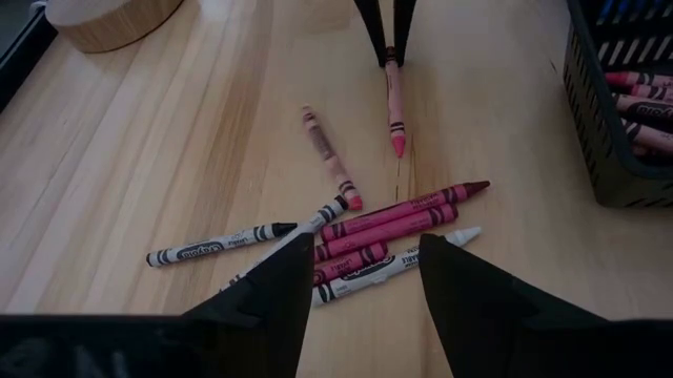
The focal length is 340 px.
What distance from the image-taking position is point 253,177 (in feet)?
0.72

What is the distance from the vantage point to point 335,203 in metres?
0.19

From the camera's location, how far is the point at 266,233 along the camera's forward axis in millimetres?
189

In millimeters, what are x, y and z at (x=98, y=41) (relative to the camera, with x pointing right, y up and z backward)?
(-233, 146, -326)

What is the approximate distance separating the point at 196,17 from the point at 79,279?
25.9cm

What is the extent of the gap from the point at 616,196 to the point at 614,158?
0.03 m

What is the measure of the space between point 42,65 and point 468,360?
47.3 cm

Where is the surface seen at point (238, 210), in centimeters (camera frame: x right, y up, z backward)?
(-6.2, -1.1, -20.9)

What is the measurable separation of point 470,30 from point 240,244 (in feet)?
0.69

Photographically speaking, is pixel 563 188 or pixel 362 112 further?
pixel 362 112

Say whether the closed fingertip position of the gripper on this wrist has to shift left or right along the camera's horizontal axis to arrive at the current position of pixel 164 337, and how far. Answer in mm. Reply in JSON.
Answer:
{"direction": "left", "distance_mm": 28}

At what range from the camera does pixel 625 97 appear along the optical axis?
17.8cm

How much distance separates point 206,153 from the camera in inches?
9.39

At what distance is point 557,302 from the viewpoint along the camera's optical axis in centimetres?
6.4

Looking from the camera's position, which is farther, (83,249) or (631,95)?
(83,249)

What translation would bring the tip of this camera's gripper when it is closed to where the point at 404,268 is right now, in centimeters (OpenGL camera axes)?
(2.2, -1.8, -5.5)

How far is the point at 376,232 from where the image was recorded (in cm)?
17.4

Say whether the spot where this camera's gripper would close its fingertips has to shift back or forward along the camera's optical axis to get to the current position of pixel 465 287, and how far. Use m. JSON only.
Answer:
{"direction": "back", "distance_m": 0.033}

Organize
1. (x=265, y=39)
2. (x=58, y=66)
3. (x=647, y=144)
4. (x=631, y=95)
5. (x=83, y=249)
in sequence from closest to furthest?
(x=647, y=144), (x=631, y=95), (x=83, y=249), (x=265, y=39), (x=58, y=66)

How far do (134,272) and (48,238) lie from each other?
8.4 cm

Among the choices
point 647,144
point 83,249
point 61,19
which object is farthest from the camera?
point 61,19

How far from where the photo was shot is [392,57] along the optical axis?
23.3 centimetres

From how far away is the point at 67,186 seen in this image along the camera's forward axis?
0.835 feet

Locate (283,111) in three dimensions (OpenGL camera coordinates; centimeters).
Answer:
(-3.9, 5.7, -24.1)

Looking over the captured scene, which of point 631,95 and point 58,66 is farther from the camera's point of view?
point 58,66

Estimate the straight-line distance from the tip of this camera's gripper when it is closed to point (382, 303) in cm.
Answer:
6.5

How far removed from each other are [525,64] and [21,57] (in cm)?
47.0
